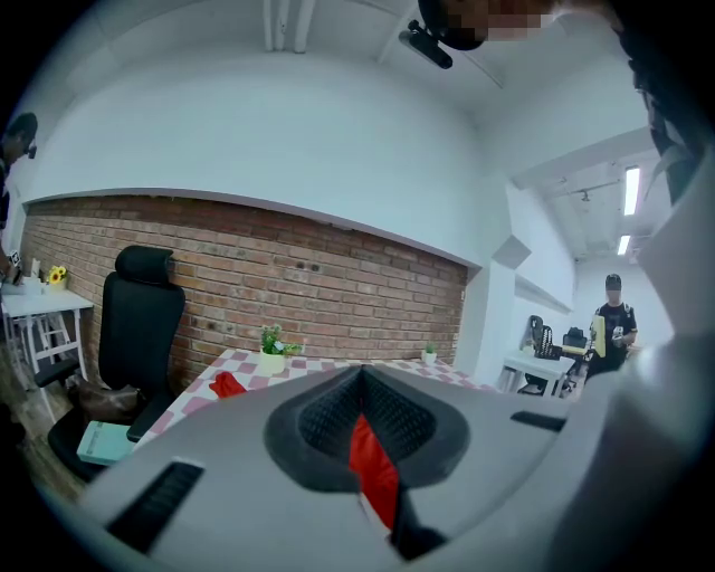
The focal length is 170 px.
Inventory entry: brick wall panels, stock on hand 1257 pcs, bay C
Q: Is the point at [389, 352] in front of the point at [478, 155], as seen from the camera?
A: yes
Q: What depth would a depth sensor at the camera report for the point at [209, 350]? A rough figure will do.
A: roughly 25 inches
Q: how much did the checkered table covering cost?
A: Can't tell the price of the table covering from a photo.
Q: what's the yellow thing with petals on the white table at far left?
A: a sunflower
Q: Which would the camera see as farther away: the point at [454, 279] or the point at [337, 334]?
A: the point at [454, 279]
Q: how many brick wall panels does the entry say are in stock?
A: 1257 pcs
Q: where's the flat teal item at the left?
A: It's on the seat of the black office chair.
Q: Need to know if the small potted plant @ [273, 349] is further from the camera than the point at [432, 272].
A: no
